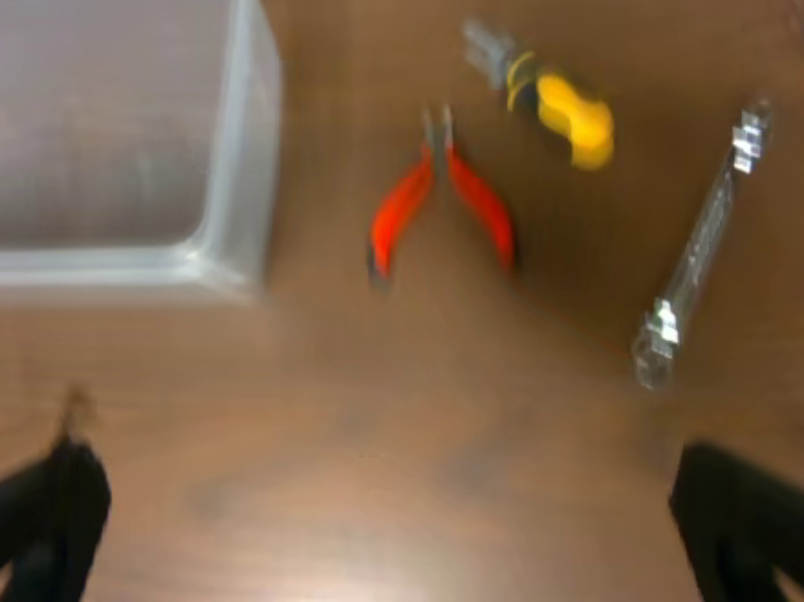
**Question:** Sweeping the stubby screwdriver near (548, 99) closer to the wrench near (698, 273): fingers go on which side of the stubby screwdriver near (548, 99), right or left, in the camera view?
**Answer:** left

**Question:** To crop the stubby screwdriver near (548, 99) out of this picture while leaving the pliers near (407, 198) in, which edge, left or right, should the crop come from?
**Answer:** right

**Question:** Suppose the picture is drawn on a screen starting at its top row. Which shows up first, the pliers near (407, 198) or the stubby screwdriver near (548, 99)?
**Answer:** the stubby screwdriver

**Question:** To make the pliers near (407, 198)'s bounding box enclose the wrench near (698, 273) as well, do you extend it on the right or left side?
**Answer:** right

